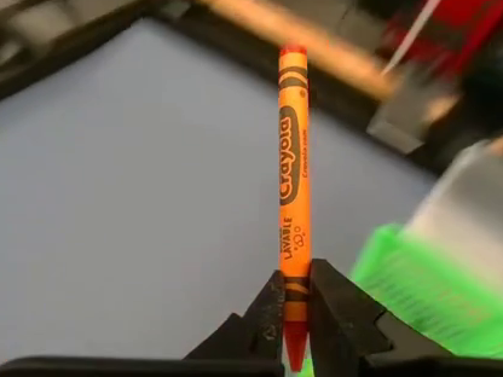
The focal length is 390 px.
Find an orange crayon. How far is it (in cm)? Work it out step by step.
Position in the image: (294, 191)
Opposite edges: (293, 46), (296, 372)
Span in pixels = √((296 - 293)² + (372 - 46)²) = 326 px
Real span ≈ 9.0 cm
Distance = focal length · real span / span in pixels = 390 · 9.0 / 326 = 10.8 cm
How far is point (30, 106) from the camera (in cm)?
32.0
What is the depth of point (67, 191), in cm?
28.1
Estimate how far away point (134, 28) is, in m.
0.42
